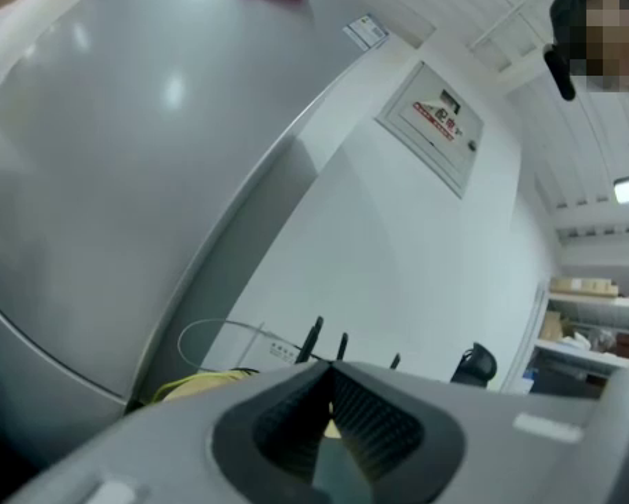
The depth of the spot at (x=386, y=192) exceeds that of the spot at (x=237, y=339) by 10.4 centimetres.
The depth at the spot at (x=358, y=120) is 58.4 centimetres.
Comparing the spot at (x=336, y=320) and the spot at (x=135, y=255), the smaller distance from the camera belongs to the spot at (x=135, y=255).
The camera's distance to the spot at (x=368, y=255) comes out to 57.0 centimetres.
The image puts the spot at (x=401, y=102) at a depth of 61.6 centimetres.
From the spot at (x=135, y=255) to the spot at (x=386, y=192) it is 60.1 centimetres.
